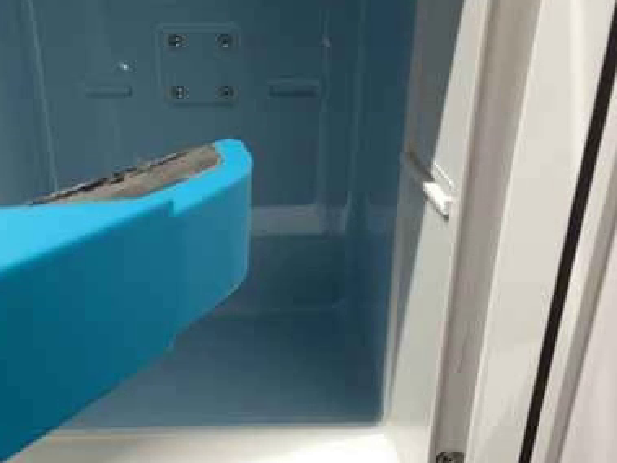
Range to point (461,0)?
Approximately 25.2 cm.
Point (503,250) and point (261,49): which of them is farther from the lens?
Point (261,49).
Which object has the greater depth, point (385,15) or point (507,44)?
Point (385,15).
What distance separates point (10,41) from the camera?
Approximately 36.5 cm.
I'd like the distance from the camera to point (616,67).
Approximately 20.7 cm.
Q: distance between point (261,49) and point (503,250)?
Approximately 19.8 cm.
